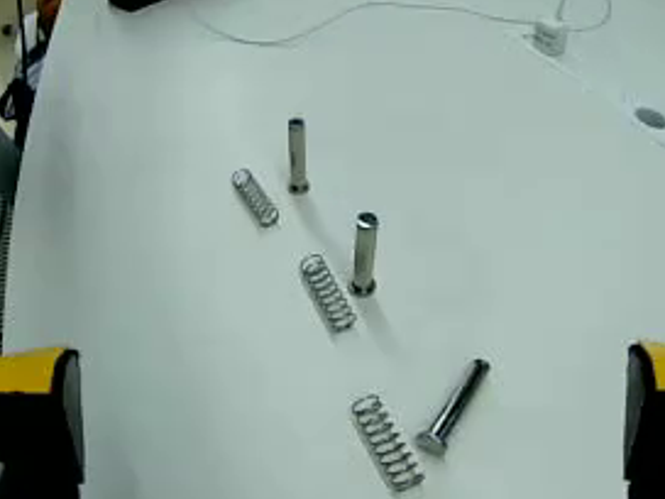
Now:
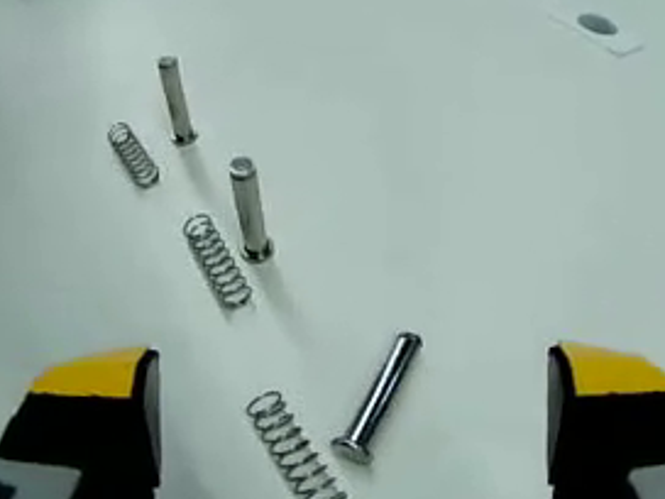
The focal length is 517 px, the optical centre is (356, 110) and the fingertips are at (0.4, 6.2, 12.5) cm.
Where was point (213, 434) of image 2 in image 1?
[320, 426]
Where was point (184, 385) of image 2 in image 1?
[294, 389]
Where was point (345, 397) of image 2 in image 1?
[428, 403]
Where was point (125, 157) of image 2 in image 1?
[249, 200]
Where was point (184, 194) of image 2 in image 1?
[300, 236]
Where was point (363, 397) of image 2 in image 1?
[441, 404]
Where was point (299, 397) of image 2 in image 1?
[392, 401]
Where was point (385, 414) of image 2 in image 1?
[458, 418]
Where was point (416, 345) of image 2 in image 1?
[486, 368]
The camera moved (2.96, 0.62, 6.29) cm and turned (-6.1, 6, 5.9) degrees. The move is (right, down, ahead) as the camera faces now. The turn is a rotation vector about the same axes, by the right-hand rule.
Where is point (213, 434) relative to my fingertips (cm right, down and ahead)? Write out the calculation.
Same point in image 1: (320, 426)
Lens distortion: too large to triangulate
Estimated depth ≈ 16.8 cm
Right of the camera ≈ -5.6 cm
Down from the camera ≈ 12.7 cm
From the fingertips = (right, down, depth) − fingertips = (-5.6, 12.7, 16.8) − (0.4, 6.2, 12.5) = (-6.0, 6.5, 4.3) cm
If I closed now, would that point be between the fingertips? no
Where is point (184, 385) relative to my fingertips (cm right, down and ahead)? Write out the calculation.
Same point in image 1: (294, 389)
Lens distortion: too large to triangulate
Estimated depth ≈ 18.4 cm
Right of the camera ≈ -7.1 cm
Down from the camera ≈ 11.4 cm
From the fingertips = (right, down, depth) − fingertips = (-7.1, 11.4, 18.4) − (0.4, 6.2, 12.5) = (-7.5, 5.2, 5.9) cm
If I closed now, would that point be between the fingertips? no
